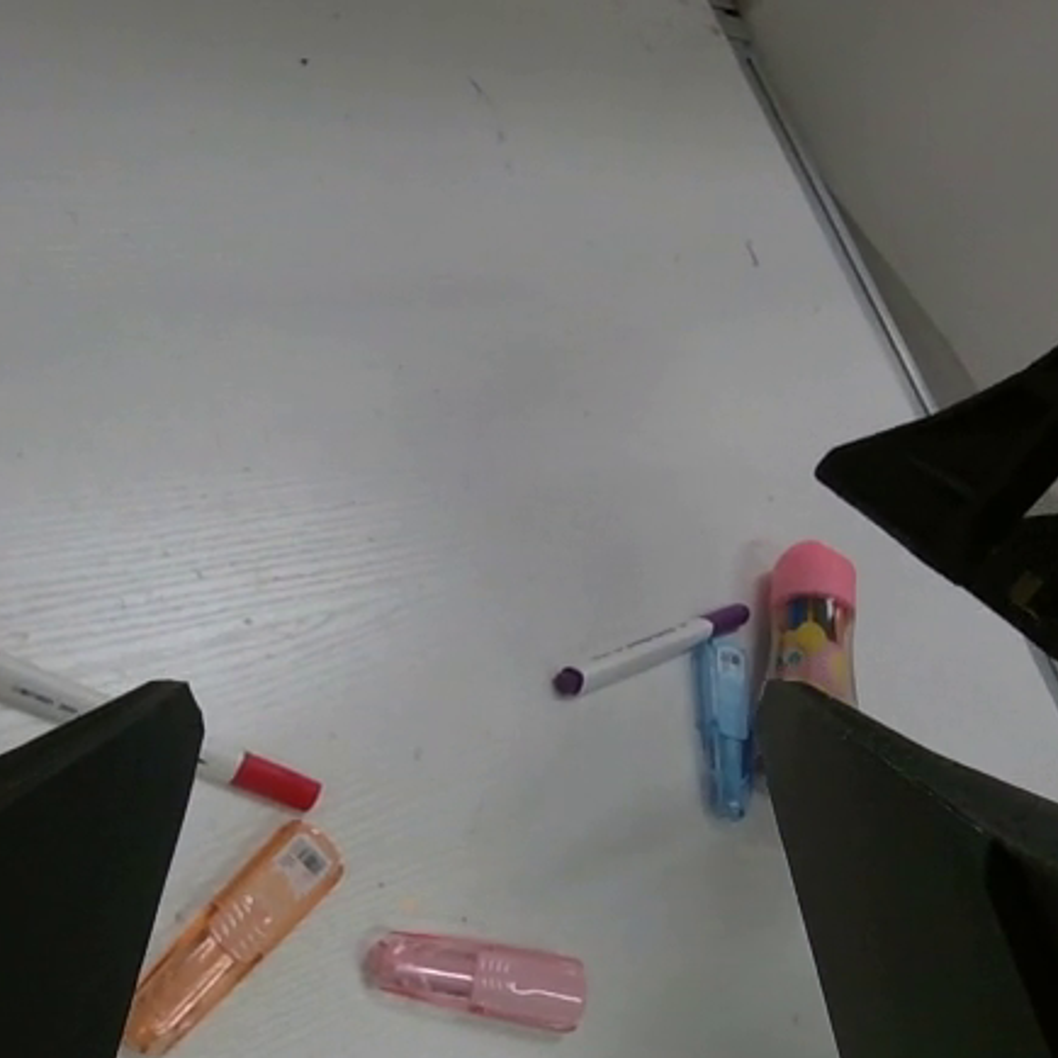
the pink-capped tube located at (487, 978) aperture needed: 2.4cm
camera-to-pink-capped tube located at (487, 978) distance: 34.2cm
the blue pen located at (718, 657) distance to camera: 45.3cm
